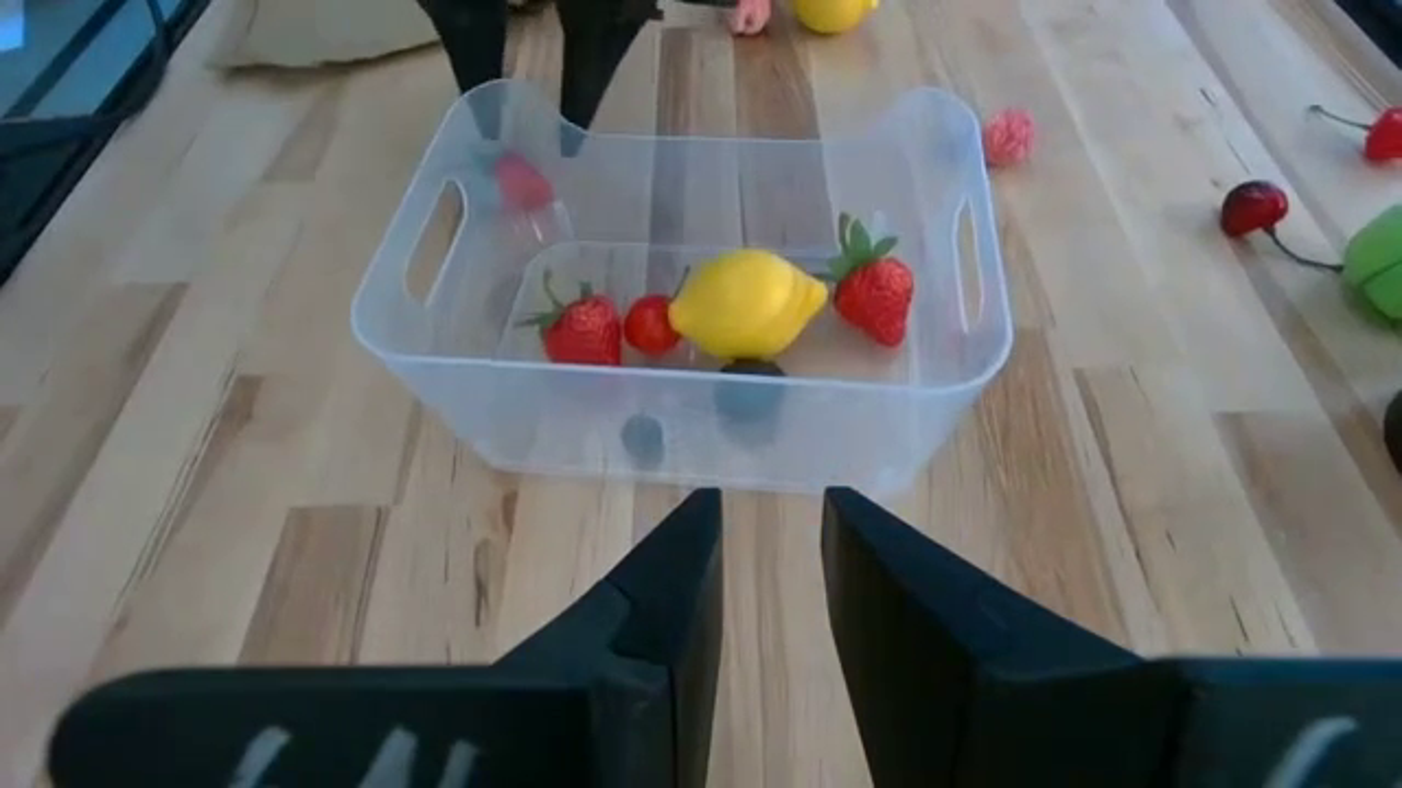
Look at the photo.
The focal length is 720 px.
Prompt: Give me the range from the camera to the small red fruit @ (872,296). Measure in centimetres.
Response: about 28.6 centimetres

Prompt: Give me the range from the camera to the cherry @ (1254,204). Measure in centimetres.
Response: about 31.7 centimetres

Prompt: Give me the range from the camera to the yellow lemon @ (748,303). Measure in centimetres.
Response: about 27.0 centimetres

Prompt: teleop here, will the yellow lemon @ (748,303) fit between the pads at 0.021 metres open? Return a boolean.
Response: false

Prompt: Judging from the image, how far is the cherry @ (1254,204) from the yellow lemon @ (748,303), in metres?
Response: about 0.240 metres

